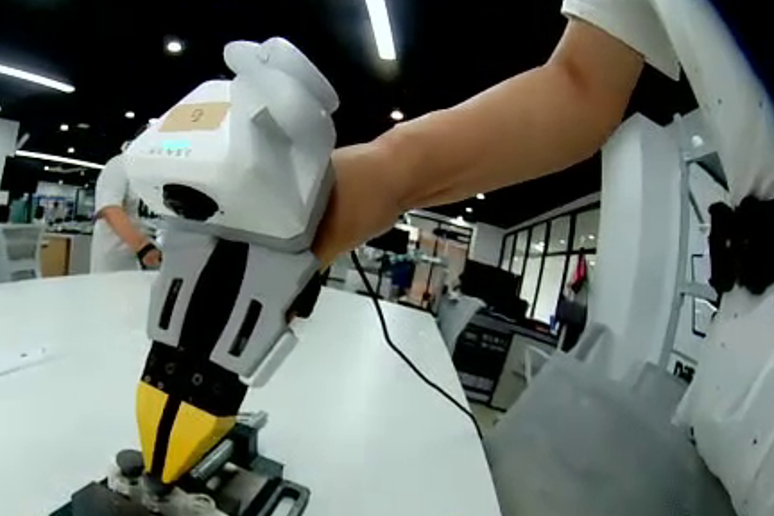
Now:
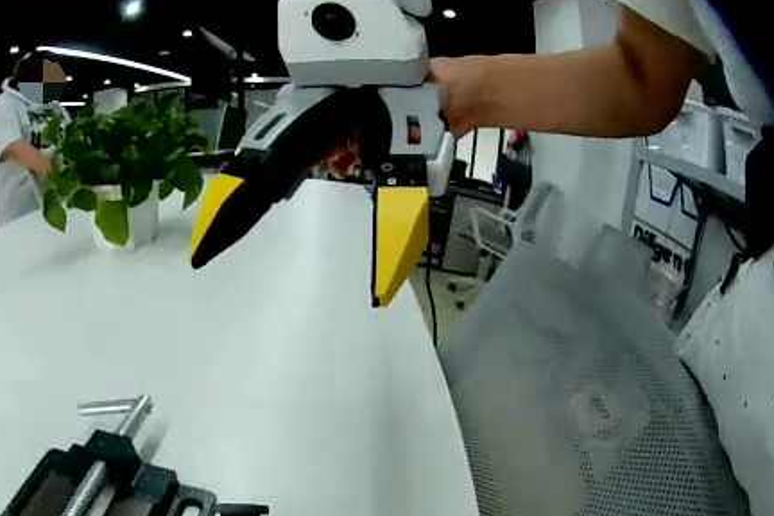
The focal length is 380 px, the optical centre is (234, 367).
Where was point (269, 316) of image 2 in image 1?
[349, 393]
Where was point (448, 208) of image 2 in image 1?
[505, 346]
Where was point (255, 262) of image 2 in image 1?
[337, 355]
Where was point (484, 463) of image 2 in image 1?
[513, 510]
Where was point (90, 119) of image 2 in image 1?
hidden
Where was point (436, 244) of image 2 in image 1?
[486, 380]
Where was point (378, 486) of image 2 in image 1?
[431, 512]
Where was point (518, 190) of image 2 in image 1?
[573, 332]
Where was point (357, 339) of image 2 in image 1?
[418, 421]
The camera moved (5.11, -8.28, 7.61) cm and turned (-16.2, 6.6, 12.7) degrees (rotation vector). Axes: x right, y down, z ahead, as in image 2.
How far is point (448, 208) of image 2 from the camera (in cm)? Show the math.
Match in image 1: (505, 346)
Lens distortion: too large to triangulate
Estimated depth ≈ 230.0 cm
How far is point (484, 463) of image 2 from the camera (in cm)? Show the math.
Match in image 1: (513, 510)
Lens distortion: too large to triangulate
Estimated depth ≈ 25.3 cm
